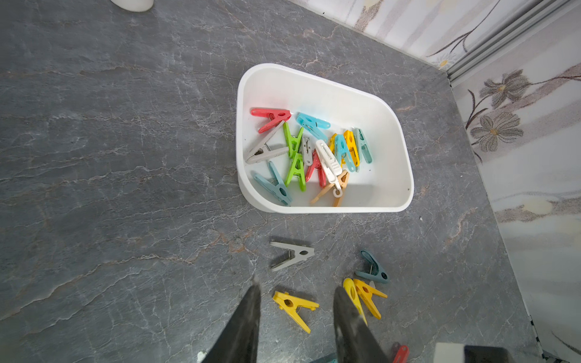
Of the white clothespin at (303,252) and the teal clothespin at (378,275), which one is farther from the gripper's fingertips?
The teal clothespin
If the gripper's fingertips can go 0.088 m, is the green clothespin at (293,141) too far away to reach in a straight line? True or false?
True
